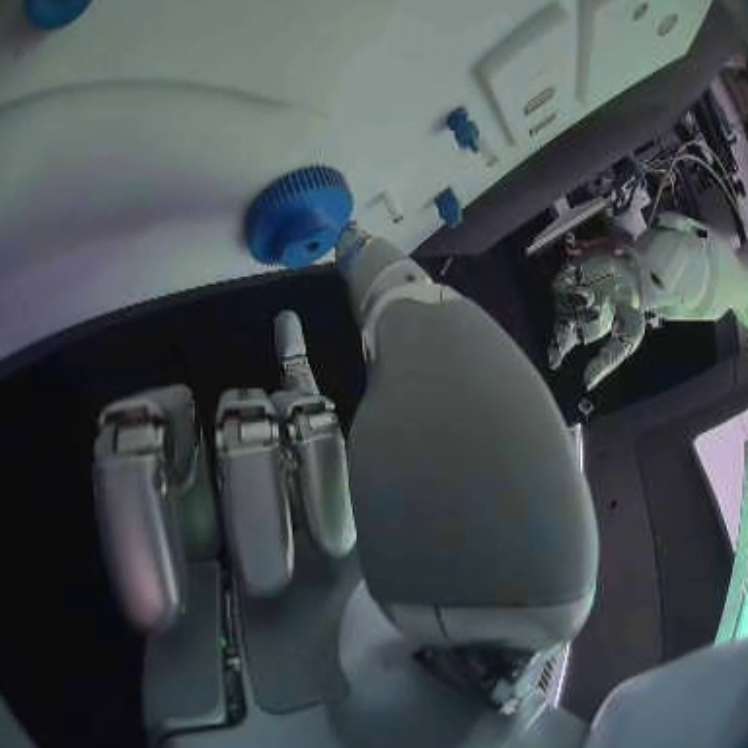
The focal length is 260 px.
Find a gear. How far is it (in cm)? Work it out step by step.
Pixel: (302, 215)
Opposite edges: (245, 245), (350, 192)
Apparent size = √((350 - 245)² + (245 - 192)²) = 118 px
True size ≈ 5.7 cm
Depth = focal length × true size / apparent size = 260 × 5.7 / 118 = 12.6 cm
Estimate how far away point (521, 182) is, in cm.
26.3
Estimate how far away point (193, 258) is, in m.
0.116
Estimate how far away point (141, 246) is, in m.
0.084
